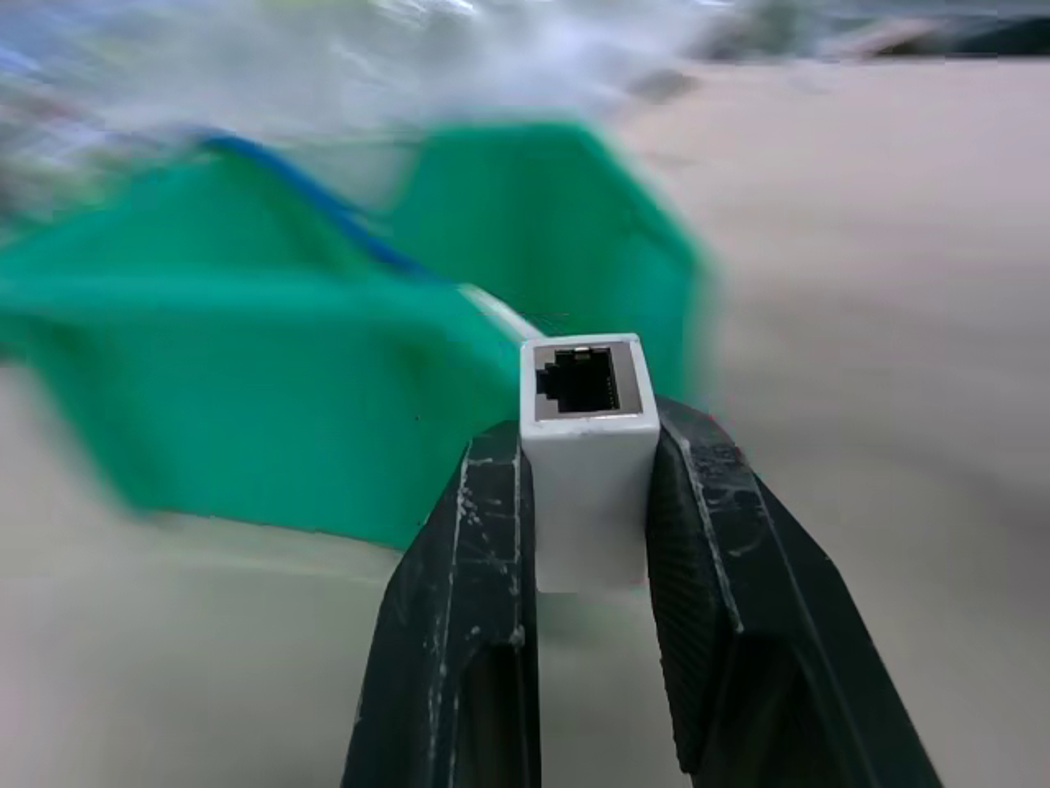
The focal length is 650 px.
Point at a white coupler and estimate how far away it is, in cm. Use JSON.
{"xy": [588, 444], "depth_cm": 7.9}
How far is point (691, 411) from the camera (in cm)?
8.6
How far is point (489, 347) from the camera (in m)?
0.104
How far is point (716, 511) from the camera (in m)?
0.066
